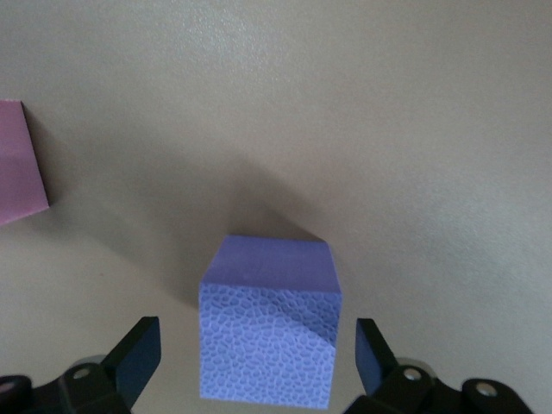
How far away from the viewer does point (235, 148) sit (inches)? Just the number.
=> 7.3
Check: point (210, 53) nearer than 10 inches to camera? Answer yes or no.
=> yes
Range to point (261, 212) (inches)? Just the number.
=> 7.7
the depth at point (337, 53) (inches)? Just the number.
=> 6.7
